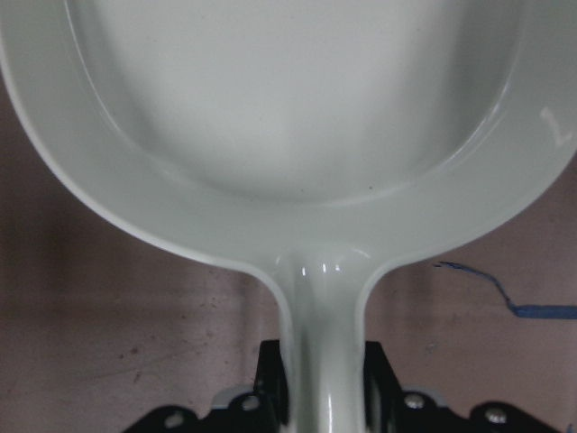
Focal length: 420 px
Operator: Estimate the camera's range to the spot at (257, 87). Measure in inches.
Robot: 8.1 in
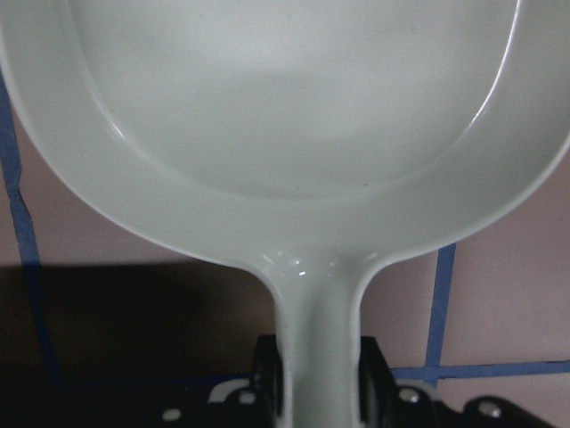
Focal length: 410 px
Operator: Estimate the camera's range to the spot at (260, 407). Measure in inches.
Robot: 4.3 in
